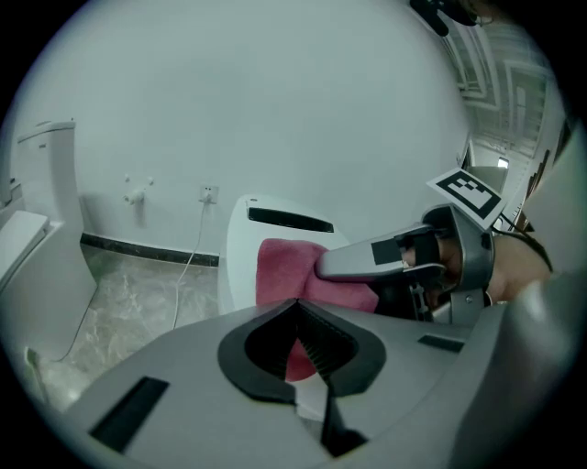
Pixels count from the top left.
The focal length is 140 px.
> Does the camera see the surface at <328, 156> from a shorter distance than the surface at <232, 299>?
No
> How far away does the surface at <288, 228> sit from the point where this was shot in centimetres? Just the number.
38.3
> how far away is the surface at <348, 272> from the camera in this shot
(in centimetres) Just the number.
11.1
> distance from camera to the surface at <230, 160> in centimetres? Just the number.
52.2
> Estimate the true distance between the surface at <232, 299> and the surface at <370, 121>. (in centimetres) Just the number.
97.1
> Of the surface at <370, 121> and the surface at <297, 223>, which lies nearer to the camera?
surface at <297, 223>
